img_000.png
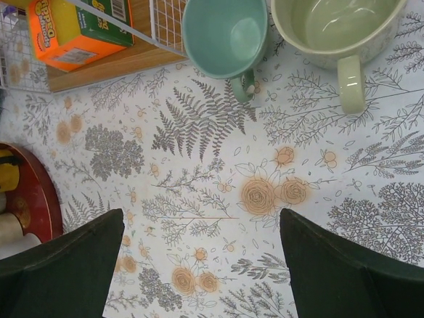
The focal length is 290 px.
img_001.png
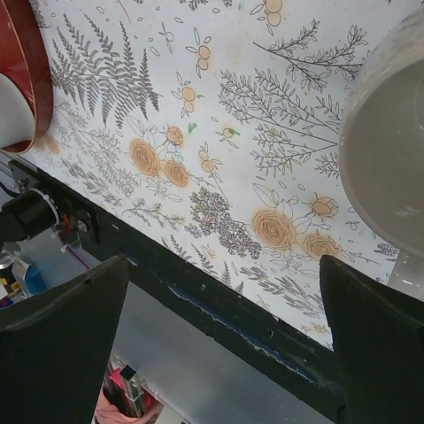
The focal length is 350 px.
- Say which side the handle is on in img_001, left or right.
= right
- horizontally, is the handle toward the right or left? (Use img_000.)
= right
